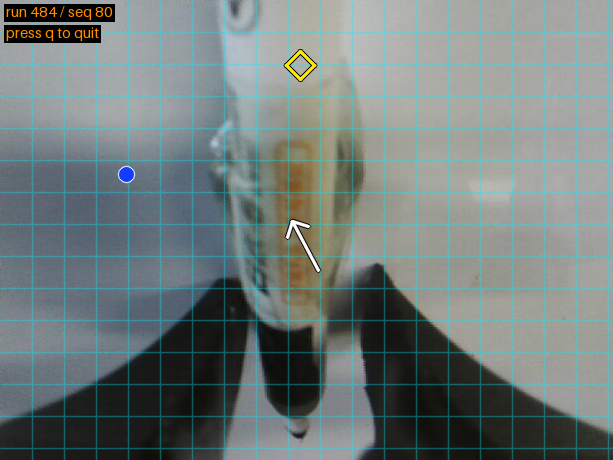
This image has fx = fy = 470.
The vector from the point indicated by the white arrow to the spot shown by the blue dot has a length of 1.6 inches.
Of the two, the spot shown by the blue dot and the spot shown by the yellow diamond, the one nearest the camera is the spot shown by the yellow diamond.
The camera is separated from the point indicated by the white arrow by 3.4 inches.
